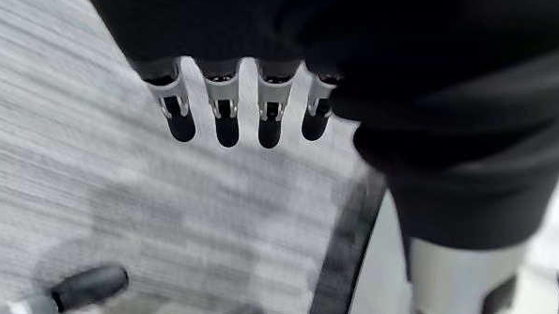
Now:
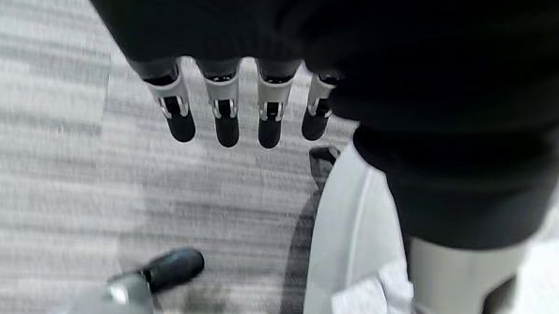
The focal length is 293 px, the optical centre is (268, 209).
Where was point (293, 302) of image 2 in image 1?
[336, 253]
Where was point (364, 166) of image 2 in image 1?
hidden
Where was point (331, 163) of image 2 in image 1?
hidden
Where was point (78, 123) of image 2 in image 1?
hidden
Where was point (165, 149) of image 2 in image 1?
hidden
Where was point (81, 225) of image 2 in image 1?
hidden
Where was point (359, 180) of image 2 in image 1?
hidden
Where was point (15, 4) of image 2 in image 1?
out of view
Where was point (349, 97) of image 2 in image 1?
on the gripper
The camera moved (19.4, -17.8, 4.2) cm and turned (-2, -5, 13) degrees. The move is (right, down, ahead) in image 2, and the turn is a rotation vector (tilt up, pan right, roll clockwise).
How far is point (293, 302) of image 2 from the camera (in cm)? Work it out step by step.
Match in image 1: (336, 253)
Lens distortion: small
Without the rotation = (336, 253) rotated by (2, 5, -13) degrees = (370, 224)
Disparity in y = 224 − 302 = -78 px
Pixels from centre = 224 − 209 = 15 px
Depth = (focal length × move down − pixels from centre × move ahead) / disparity = (293 × (-17.8) − 15 × 4.2) / (-78) = (-5215.4 − 63) / (-78) = -5278.4 / (-78) = 67.7 cm
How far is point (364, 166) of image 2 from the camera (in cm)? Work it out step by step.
Match in image 1: hidden, so can't triangulate
Depth by eye ≈ 35.8 cm
